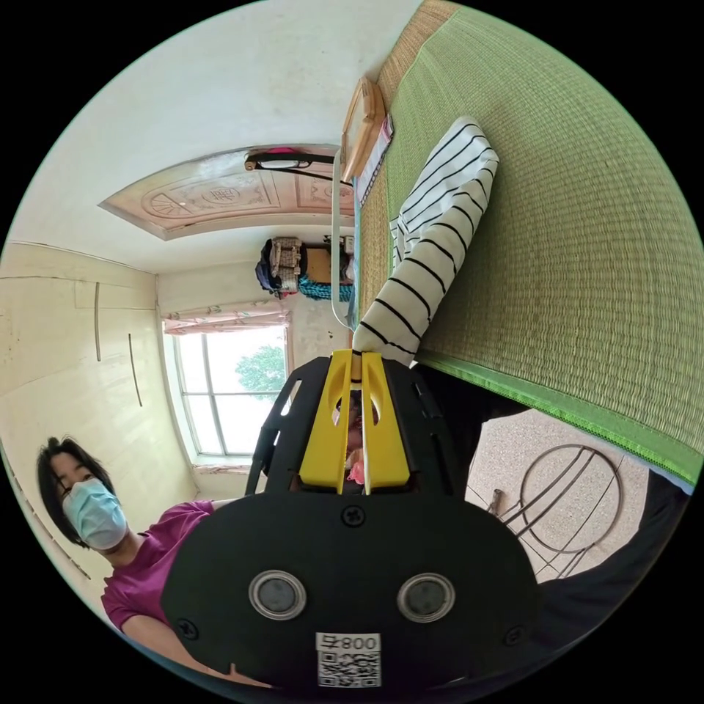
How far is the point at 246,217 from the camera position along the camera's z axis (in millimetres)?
1728

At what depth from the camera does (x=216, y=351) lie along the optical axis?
3197mm

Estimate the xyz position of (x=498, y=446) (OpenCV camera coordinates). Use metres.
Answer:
(0.807, 0.504, 0.942)

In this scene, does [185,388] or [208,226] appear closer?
[208,226]

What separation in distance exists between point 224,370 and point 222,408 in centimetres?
77.7

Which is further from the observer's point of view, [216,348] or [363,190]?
[216,348]

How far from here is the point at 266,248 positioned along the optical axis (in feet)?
6.83

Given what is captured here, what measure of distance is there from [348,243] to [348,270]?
1.073 ft

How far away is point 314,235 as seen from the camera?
2.21 m

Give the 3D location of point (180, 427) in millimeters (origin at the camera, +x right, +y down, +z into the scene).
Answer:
(-3400, 1344, 3012)

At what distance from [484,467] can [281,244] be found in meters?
2.80

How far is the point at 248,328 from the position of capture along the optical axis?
300.4 cm

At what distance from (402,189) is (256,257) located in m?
3.02

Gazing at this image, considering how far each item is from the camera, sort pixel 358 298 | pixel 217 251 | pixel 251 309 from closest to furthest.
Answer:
pixel 358 298, pixel 217 251, pixel 251 309

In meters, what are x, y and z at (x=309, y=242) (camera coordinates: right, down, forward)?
(-0.591, -1.483, 2.395)

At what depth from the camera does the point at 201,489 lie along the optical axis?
3012 millimetres

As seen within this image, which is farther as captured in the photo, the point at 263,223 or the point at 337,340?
the point at 337,340

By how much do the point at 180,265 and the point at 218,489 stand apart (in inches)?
162.61

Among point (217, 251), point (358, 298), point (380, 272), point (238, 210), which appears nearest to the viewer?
point (380, 272)

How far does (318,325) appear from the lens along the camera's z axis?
3219mm

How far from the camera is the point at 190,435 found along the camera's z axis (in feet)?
10.72

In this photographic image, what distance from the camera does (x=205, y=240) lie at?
1860mm

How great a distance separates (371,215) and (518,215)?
0.66 metres
